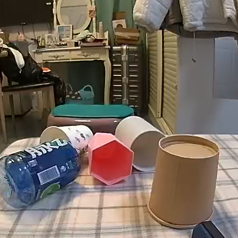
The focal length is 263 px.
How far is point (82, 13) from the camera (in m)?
2.54
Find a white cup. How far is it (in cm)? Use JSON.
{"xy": [138, 143], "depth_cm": 40.3}
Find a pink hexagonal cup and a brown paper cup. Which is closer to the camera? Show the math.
Pink hexagonal cup: at (110, 158), depth ≈ 37.5 cm
Brown paper cup: at (183, 182), depth ≈ 26.6 cm
Depths: 26.6 < 37.5
Answer: brown paper cup
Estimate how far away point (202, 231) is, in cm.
9.5
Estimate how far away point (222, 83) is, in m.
1.41
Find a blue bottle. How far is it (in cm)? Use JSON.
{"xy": [38, 174], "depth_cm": 32.5}
